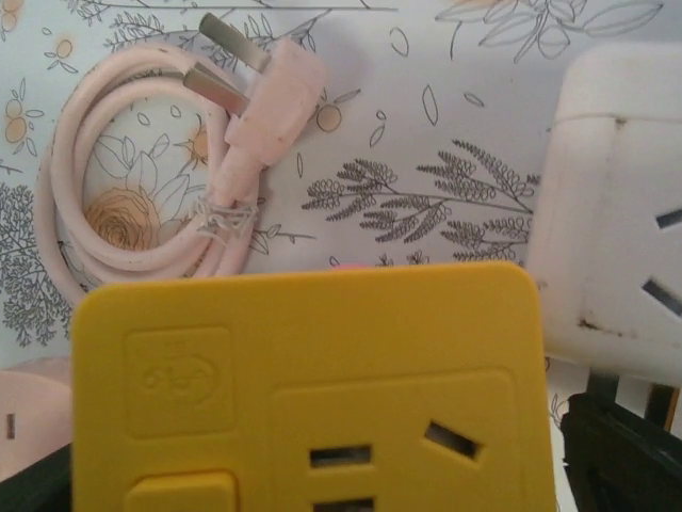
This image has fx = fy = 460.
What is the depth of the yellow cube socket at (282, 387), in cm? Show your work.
Actual size: about 5.9 cm
Edges: (74, 387), (545, 387)
Size in pixels = 545 - 74 = 471 px
Depth = focal length * actual size / size in pixels = 460 * 5.9 / 471 = 5.8 cm
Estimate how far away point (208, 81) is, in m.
0.154
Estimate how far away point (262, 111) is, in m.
0.149
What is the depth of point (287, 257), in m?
0.158
